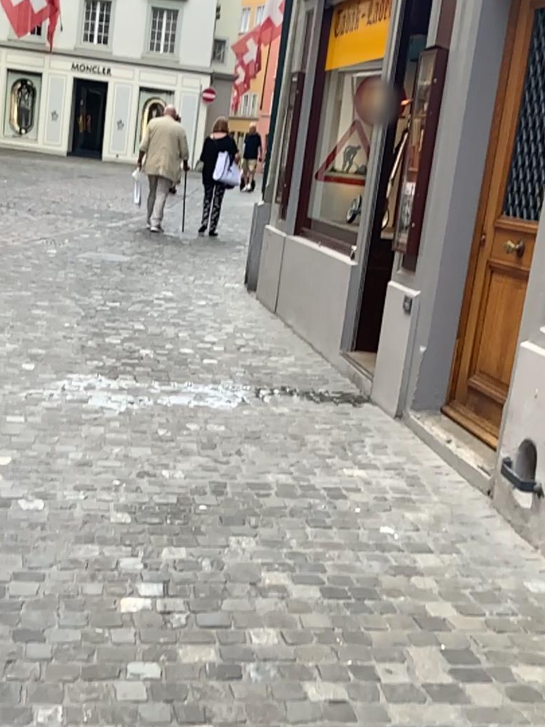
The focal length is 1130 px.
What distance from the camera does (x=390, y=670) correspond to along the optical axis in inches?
119

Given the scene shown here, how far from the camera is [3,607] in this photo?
3163 millimetres

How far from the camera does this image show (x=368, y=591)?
356cm

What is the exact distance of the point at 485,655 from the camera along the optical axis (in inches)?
126

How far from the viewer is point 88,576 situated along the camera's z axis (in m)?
3.45

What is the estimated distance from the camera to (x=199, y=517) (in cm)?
406

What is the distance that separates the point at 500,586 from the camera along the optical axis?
12.3 feet

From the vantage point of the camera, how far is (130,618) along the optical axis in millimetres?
3187
